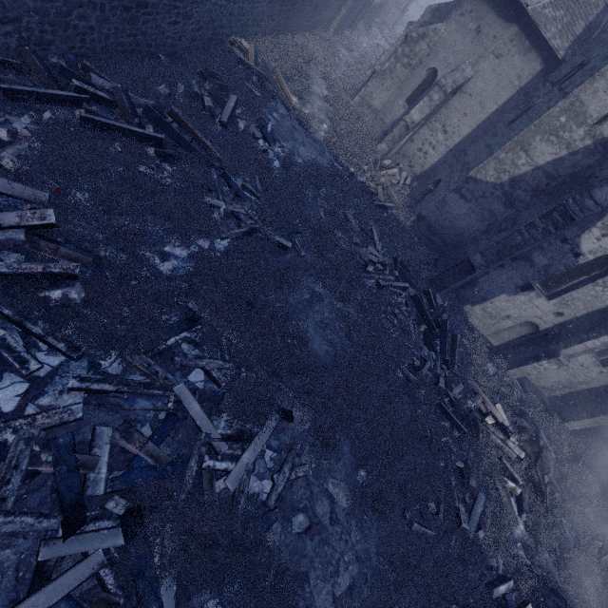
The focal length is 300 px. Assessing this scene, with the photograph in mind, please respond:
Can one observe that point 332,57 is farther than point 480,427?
Yes

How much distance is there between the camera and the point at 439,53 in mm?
14219

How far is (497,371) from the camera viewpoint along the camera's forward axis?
12586 mm

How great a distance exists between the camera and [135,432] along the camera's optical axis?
4.37 m

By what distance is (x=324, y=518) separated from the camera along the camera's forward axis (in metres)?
5.56

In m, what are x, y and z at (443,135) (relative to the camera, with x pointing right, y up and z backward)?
(6.80, 8.24, -14.85)

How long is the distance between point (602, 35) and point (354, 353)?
14029 millimetres

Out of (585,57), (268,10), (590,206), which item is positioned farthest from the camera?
(268,10)

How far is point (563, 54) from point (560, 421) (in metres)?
14.8

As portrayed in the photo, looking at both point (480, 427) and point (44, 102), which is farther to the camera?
point (480, 427)

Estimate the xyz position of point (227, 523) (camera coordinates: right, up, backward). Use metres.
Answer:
(-1.10, -3.17, -4.38)

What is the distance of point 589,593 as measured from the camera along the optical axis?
861 centimetres

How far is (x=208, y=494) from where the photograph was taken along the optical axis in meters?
4.34

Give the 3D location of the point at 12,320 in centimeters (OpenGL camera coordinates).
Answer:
(-401, -23, -418)

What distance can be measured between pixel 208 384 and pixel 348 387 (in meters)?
3.13

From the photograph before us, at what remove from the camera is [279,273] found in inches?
285

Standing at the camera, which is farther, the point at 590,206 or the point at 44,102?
the point at 590,206

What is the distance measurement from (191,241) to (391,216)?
9279 millimetres

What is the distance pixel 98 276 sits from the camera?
5.05 m

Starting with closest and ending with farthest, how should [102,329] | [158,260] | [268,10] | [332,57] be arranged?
1. [102,329]
2. [158,260]
3. [268,10]
4. [332,57]

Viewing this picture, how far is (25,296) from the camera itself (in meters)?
4.35

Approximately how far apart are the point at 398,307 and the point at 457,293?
4317 mm

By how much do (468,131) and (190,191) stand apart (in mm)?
14020
